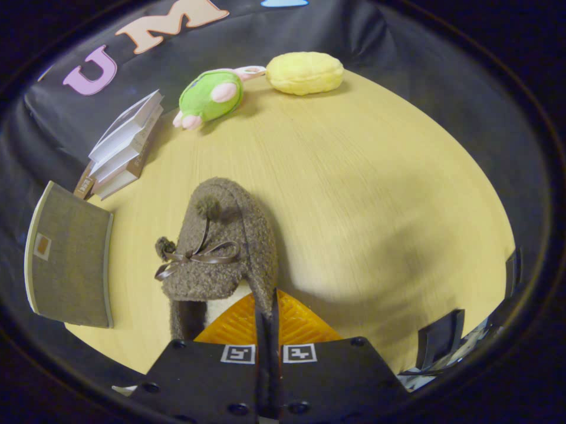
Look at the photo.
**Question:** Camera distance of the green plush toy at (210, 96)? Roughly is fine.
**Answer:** Looks like 10 inches.

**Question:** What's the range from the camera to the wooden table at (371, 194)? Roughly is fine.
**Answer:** 8 inches or so.

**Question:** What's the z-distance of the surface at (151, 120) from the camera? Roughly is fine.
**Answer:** 13 inches or so.

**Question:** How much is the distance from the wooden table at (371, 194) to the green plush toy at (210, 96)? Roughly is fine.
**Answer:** ~12 inches

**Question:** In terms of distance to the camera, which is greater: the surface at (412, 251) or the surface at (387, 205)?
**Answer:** The surface at (387, 205) is the farther one.

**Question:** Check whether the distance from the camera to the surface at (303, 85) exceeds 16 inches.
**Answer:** No

